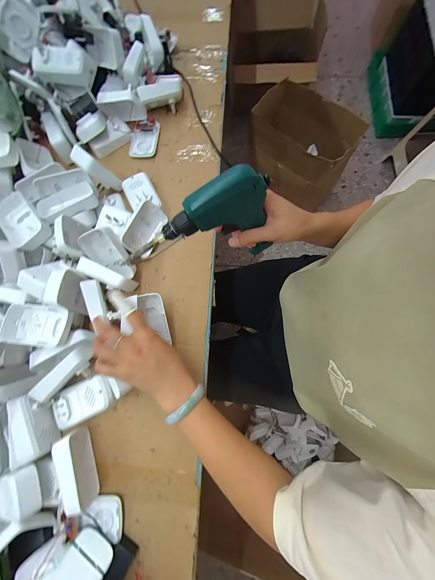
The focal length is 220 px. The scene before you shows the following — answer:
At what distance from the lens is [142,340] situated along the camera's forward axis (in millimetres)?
293

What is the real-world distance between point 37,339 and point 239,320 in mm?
445

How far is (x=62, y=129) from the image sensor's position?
16.73 inches

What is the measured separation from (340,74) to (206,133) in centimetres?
184.2

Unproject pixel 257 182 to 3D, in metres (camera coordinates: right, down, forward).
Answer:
(0.042, -0.113, 0.231)

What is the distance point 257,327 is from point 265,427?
0.556m

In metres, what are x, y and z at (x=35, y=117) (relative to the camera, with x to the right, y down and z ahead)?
(-0.398, -0.377, 0.480)

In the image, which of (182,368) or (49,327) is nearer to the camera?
(182,368)

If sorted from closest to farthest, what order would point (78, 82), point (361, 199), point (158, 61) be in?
point (78, 82)
point (158, 61)
point (361, 199)

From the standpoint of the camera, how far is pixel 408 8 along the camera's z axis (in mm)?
1335

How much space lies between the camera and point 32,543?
30.1 cm

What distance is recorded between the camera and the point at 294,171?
95.7cm

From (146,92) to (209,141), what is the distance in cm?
15.5

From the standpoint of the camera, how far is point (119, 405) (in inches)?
14.07

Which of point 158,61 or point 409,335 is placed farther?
point 158,61

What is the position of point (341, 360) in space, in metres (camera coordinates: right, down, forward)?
(0.132, 0.075, 0.235)

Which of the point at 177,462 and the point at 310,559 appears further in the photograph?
the point at 177,462

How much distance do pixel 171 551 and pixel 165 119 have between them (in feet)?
2.512

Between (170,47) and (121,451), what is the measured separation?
83.0 centimetres

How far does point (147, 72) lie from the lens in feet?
1.563

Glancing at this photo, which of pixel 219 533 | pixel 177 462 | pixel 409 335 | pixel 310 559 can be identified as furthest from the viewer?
pixel 219 533

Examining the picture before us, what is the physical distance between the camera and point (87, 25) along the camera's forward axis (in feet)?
1.434

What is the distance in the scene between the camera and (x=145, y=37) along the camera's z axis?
47.6cm
